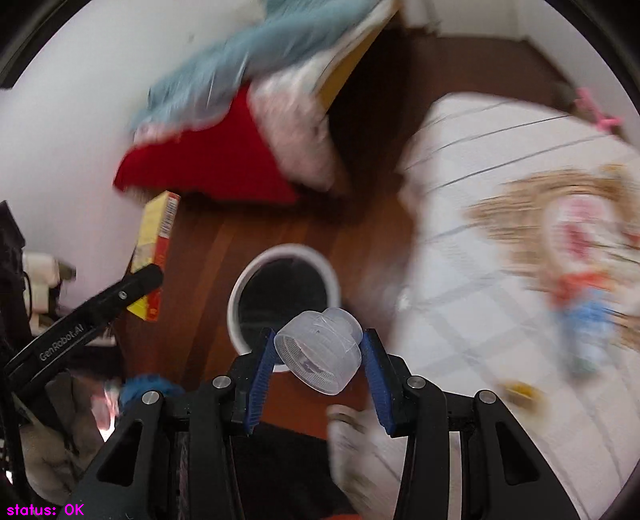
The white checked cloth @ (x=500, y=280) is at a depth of 18.0 cm.
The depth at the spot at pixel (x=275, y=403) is 68.9 cm.
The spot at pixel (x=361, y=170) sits 87.9 cm from the camera.
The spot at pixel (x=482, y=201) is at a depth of 21.2 cm.
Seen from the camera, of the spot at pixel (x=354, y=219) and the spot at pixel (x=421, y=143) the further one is the spot at pixel (x=354, y=219).
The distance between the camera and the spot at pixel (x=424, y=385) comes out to 7.2 cm.
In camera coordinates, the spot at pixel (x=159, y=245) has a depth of 15.5 cm.
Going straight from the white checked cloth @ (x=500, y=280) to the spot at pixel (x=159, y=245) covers 28.5 cm.
